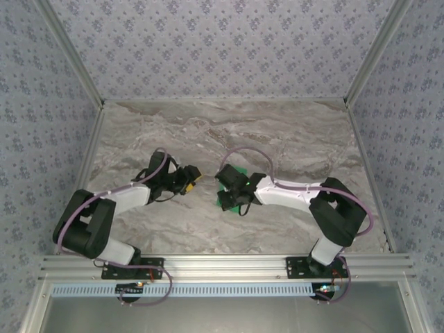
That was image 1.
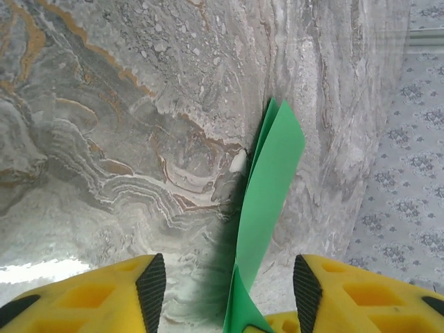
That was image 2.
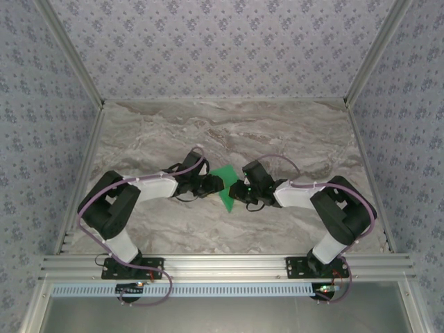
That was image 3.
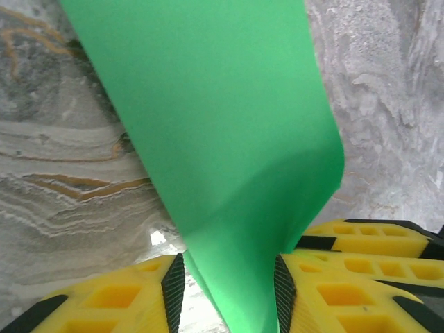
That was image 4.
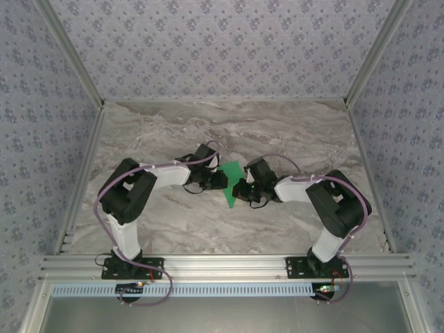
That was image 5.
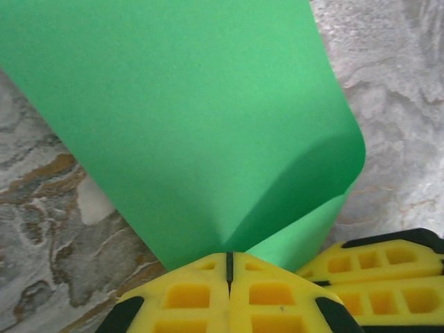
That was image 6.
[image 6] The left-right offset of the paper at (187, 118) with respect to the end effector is 13 millimeters to the left.
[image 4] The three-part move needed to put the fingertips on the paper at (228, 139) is 0 millimeters to the left, 38 millimeters up and 24 millimeters forward.
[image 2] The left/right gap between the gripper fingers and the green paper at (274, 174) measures 39 millimeters to the right.
